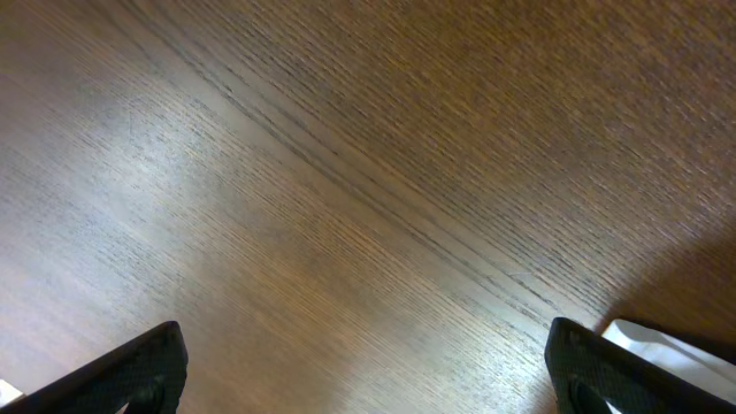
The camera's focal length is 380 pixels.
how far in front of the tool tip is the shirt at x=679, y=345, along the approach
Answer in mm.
42 mm
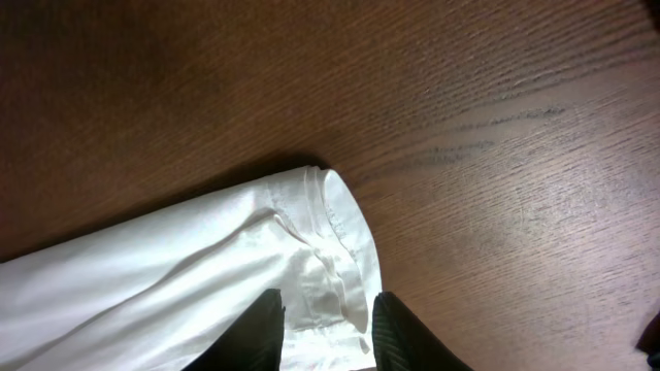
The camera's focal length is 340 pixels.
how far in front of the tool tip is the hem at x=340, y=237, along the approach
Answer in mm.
80 mm
